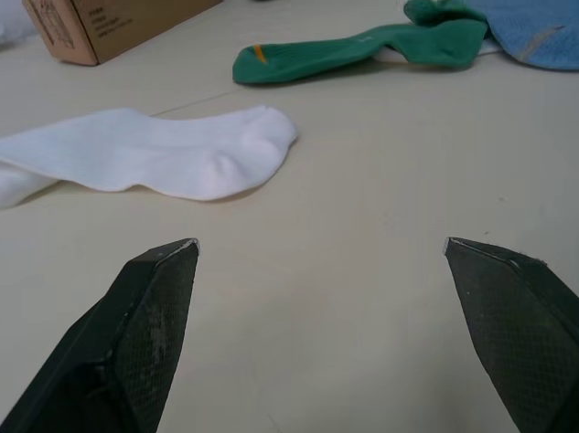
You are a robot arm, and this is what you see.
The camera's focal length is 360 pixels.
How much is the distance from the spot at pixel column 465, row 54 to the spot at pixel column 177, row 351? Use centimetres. 29.1
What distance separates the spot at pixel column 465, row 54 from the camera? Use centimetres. 27.2
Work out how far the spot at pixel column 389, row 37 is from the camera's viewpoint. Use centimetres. 28.5
